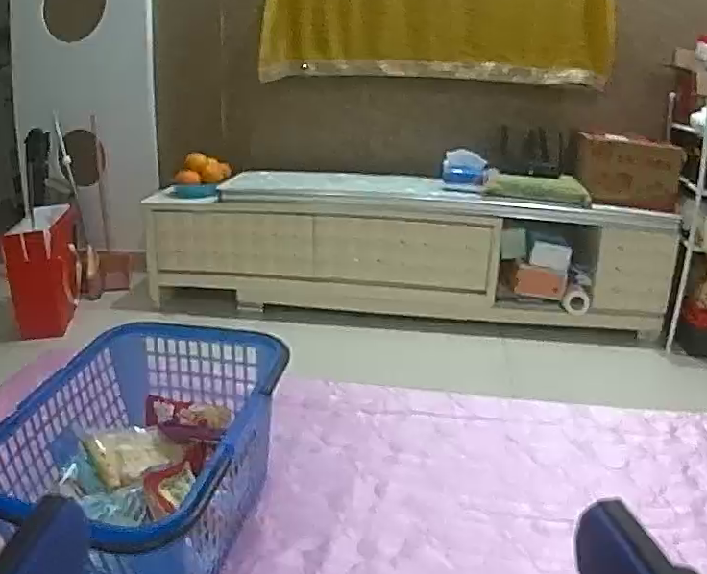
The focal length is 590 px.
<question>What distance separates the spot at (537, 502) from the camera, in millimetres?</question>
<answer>Close to 462 mm.</answer>
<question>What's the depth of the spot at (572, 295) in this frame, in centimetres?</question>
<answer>Maybe 167.0 cm.</answer>
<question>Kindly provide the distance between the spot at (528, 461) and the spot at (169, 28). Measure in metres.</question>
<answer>Straight line: 1.924 m.</answer>
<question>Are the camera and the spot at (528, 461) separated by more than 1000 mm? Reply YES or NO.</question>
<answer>NO</answer>
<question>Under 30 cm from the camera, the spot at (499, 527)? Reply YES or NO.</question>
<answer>NO</answer>
